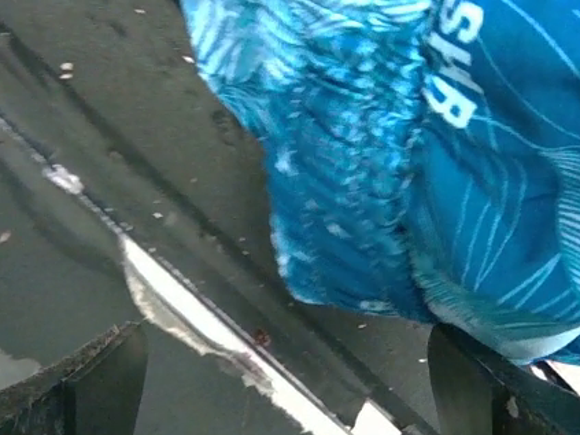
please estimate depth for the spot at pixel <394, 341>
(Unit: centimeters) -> approx. 18.4 centimeters
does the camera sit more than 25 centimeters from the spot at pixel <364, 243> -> no
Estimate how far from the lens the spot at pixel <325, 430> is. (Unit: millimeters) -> approx. 191 millimeters
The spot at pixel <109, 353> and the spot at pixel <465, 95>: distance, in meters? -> approx. 0.086 meters
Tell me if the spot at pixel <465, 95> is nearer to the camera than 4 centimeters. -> no
